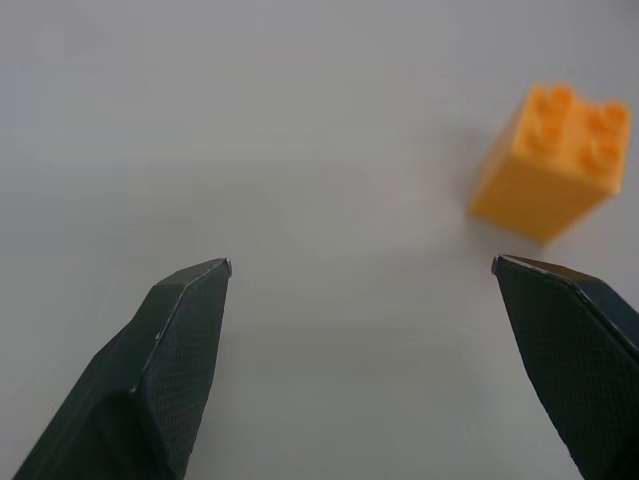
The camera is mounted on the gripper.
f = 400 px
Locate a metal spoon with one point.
I can't spot any metal spoon.
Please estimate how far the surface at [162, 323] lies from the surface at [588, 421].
7.3 centimetres
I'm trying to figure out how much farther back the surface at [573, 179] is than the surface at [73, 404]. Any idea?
5.3 centimetres
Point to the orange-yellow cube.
[553, 174]
